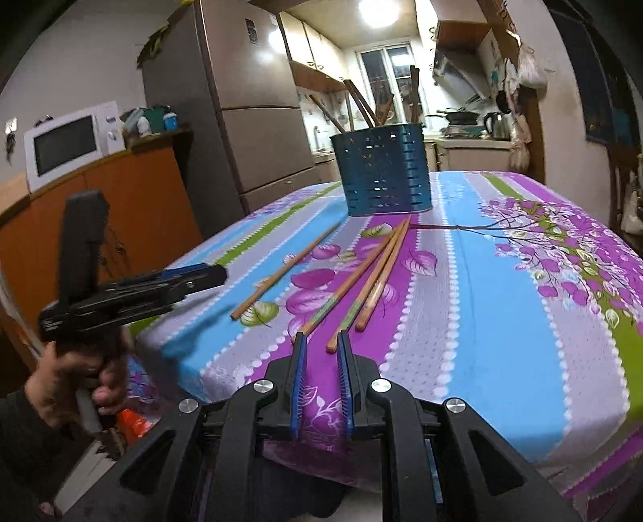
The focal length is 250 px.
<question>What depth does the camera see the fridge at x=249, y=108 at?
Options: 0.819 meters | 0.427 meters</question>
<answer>0.819 meters</answer>
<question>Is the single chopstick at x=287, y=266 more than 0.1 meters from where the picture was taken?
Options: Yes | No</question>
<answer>Yes</answer>
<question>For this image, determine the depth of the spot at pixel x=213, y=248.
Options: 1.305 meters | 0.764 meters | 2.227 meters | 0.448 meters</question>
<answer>0.448 meters</answer>
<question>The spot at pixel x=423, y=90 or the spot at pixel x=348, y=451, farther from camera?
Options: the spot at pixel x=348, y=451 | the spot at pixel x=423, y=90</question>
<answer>the spot at pixel x=423, y=90</answer>
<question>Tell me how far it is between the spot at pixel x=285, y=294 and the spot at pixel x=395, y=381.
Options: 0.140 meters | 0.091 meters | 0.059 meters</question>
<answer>0.140 meters</answer>
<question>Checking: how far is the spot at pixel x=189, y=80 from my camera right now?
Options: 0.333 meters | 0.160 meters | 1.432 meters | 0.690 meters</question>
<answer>0.690 meters</answer>
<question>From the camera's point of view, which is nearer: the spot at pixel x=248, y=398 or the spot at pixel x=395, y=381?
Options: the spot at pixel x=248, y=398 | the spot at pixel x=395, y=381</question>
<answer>the spot at pixel x=248, y=398</answer>
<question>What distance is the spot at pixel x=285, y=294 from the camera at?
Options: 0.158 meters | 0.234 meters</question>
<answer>0.234 meters</answer>
